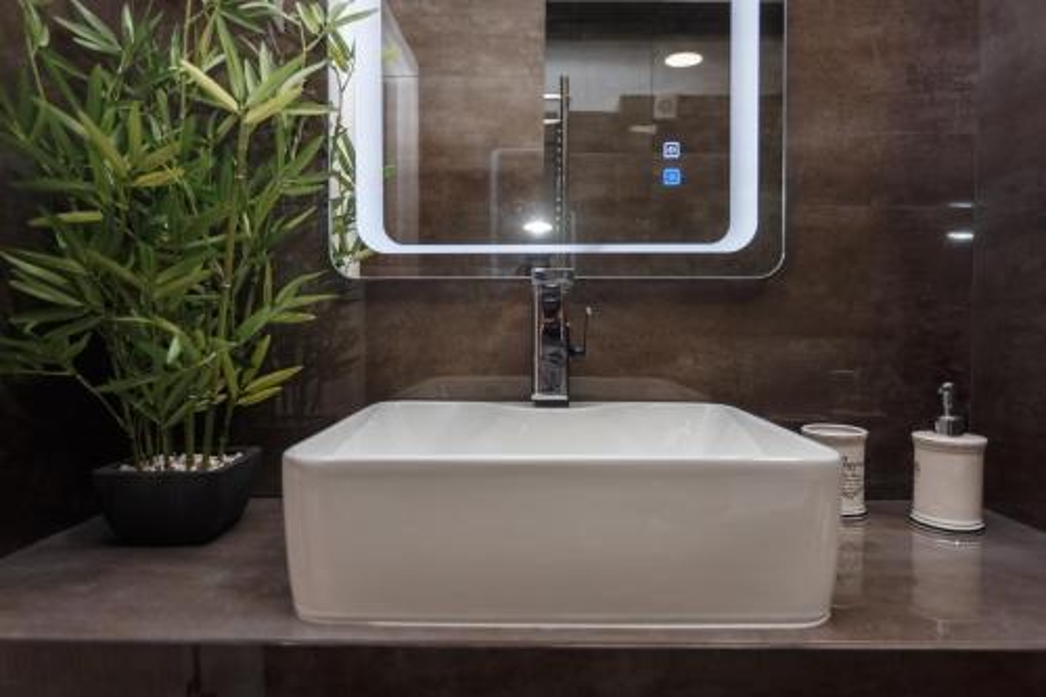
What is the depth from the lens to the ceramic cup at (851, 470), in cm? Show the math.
Opposite edges: (842, 423), (842, 516)
Real span across the line of sight ≈ 12.1 cm
Span in the image = 516 - 423 = 93 px
Focal length ≈ 620 px
Depth = focal length · real span / span in the image = 620 · 12.1 / 93 = 80.7 cm
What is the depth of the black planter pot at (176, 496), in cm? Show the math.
Opposite edges: (96, 491), (259, 471)
Real span across the line of sight ≈ 19.6 cm
Span in the image = √((259 - 96)² + (491 - 471)²) = 164 px
Depth = focal length · real span / span in the image = 620 · 19.6 / 164 = 74.1 cm
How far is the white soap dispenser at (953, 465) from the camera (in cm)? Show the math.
Opposite edges: (949, 381), (947, 531)
Real span across the line of sight ≈ 18.6 cm
Span in the image = √((949 - 947)² + (531 - 381)²) = 150 px
Depth = focal length · real span / span in the image = 620 · 18.6 / 150 = 76.9 cm
